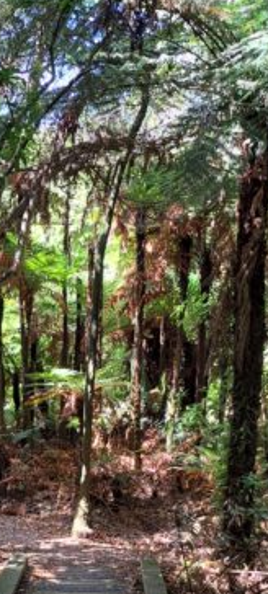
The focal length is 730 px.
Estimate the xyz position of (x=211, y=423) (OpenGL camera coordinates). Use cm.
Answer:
(139, -226, -1290)

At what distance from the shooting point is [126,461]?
11.5 meters

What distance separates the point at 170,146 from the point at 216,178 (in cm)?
122

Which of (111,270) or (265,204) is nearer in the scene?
(265,204)

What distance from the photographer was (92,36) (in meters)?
6.08

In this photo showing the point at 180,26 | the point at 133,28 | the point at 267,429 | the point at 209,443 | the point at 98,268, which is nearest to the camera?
the point at 133,28

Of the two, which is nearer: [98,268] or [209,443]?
[98,268]

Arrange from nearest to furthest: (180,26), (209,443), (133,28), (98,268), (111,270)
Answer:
(133,28), (180,26), (98,268), (209,443), (111,270)

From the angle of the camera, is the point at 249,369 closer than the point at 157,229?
Yes

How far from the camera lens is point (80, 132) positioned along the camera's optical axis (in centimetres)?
938

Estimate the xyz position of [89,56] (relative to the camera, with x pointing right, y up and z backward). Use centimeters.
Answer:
(-39, 199, -652)

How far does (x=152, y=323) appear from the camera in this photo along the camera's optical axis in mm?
15845

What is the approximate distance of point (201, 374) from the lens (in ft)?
46.7

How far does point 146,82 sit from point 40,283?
30.0ft

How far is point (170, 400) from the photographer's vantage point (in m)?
14.4

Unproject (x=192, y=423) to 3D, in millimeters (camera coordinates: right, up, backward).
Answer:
(1001, -2178, -12404)

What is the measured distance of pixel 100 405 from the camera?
12.5 metres

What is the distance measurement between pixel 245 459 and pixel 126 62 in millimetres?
3723

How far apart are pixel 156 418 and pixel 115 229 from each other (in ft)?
15.2

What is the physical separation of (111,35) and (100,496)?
21.1 ft

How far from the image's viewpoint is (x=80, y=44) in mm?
6635

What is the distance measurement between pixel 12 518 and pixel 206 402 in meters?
4.55

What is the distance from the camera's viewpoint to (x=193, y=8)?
8.42 m
